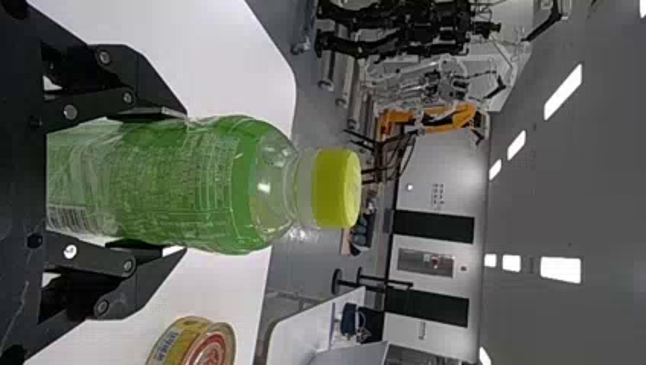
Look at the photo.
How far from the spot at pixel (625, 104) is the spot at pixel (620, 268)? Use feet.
5.2 feet.
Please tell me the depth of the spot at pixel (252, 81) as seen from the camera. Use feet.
1.1 feet.
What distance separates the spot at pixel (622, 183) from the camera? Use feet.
10.2 feet.
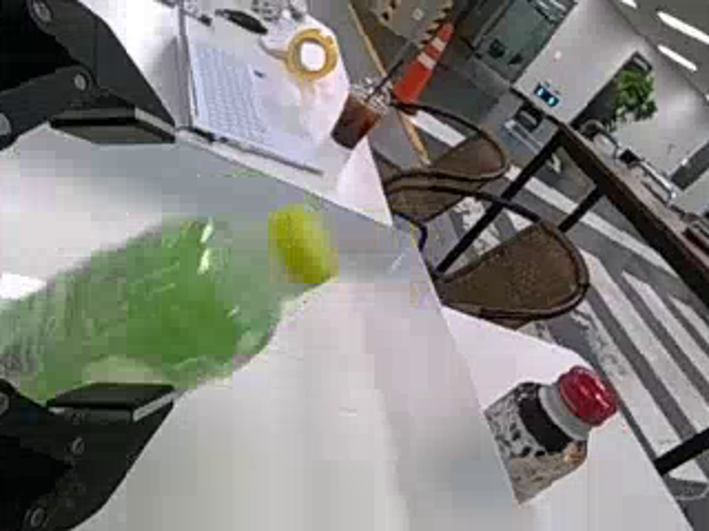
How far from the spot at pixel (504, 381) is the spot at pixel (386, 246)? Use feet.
0.7 feet.
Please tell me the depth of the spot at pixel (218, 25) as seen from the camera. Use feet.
3.7 feet.
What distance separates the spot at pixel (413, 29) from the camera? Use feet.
23.8 feet.
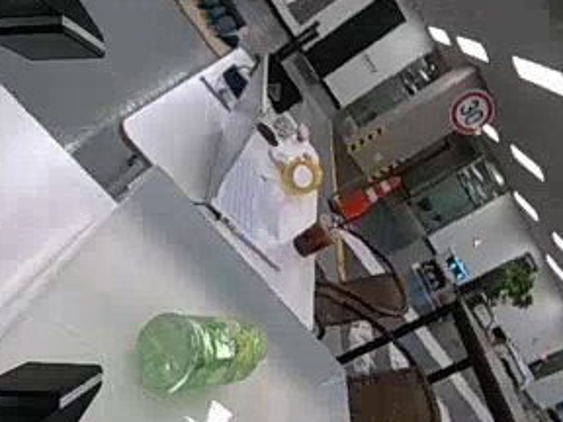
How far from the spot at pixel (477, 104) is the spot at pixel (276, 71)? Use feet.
10.7 feet.
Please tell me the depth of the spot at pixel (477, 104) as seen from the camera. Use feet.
14.0 feet.
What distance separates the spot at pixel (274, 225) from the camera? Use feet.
3.6 feet.
